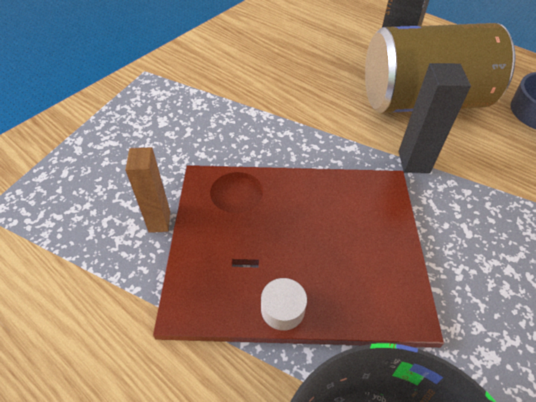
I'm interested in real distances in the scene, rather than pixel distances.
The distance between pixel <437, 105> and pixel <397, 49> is 7.6 cm.
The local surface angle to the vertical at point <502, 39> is 70°.
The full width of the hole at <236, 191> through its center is 4.2 cm.
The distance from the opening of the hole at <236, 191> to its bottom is 0.7 cm.
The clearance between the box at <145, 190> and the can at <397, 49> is 20.3 cm.
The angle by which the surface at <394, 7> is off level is 90°.
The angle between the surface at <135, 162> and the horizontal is 0°.
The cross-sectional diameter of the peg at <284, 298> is 2.8 cm.
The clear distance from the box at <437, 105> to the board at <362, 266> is 0.5 cm.
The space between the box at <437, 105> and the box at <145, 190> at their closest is 19.4 cm.
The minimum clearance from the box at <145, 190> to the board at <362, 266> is 0.5 cm.
